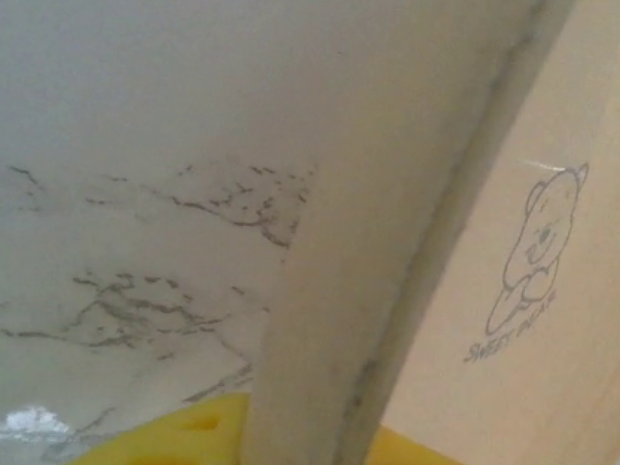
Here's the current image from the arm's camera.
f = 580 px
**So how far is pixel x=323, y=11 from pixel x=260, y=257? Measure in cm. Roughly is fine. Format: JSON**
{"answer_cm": 5}

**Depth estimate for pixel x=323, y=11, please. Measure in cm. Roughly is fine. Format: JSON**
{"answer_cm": 11}

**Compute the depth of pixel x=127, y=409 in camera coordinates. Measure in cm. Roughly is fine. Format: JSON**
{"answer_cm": 10}

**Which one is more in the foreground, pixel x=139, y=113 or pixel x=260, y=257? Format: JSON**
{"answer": "pixel x=139, y=113"}

